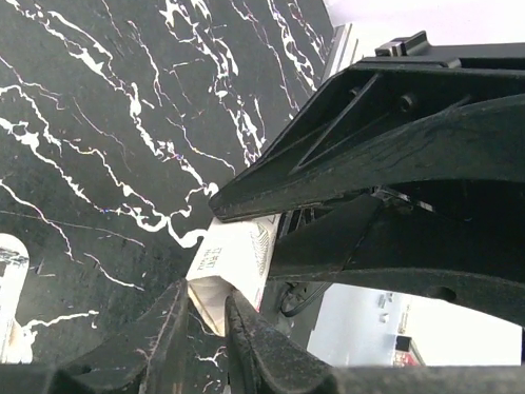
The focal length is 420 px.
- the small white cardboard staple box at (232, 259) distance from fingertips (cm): 1.6
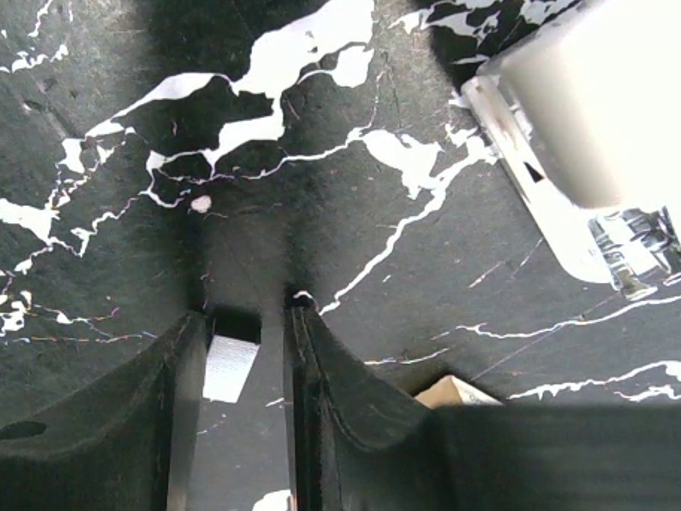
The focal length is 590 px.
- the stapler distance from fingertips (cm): 11.4
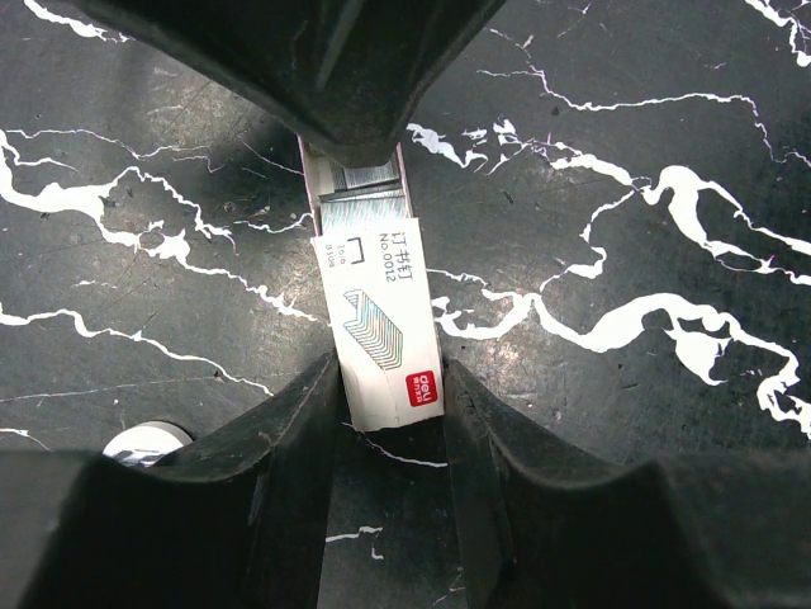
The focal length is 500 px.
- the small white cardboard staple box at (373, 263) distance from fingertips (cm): 3.6
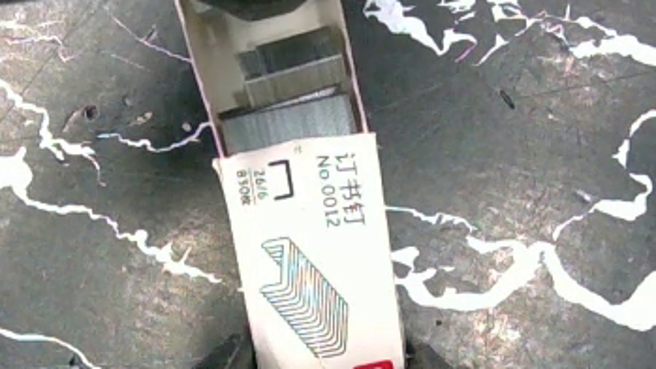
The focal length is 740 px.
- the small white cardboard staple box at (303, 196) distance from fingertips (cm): 3.6
